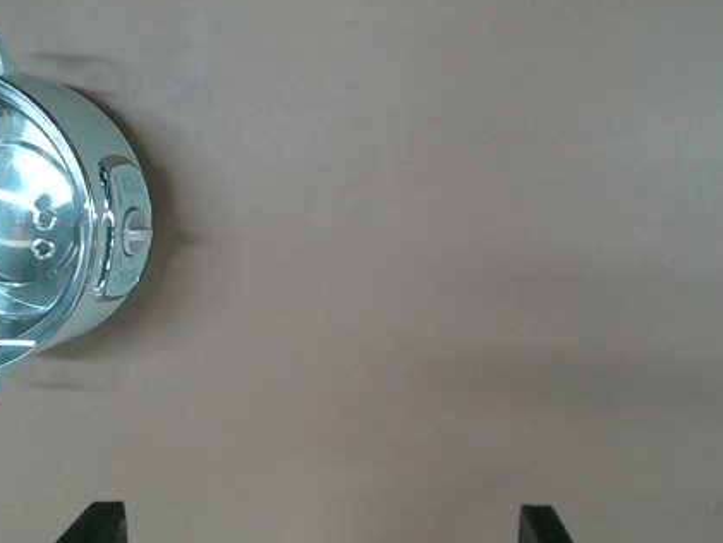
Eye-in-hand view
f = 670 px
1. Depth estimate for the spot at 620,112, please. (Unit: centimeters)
61.2 cm
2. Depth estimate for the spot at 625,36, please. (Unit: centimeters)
60.3 cm
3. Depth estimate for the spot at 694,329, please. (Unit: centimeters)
63.4 cm
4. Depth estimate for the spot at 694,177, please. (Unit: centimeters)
61.6 cm
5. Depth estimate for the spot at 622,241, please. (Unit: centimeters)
62.7 cm
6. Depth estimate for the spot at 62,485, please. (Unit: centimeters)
68.5 cm
